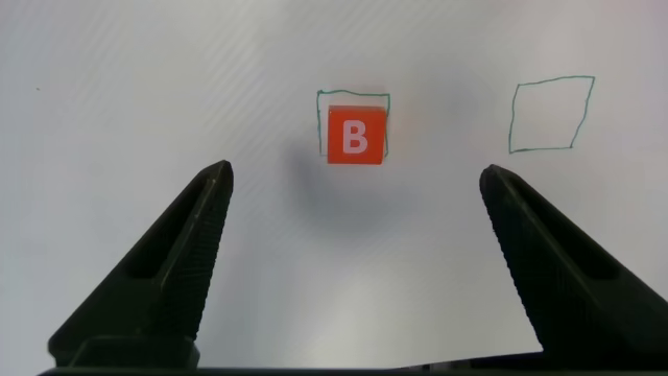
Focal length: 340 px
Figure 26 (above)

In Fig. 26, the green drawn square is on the right.
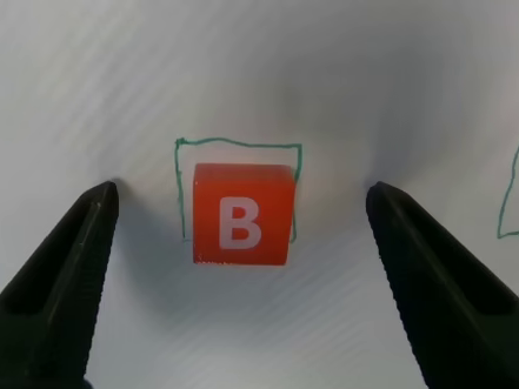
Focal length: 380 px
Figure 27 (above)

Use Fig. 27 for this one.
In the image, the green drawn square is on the left.
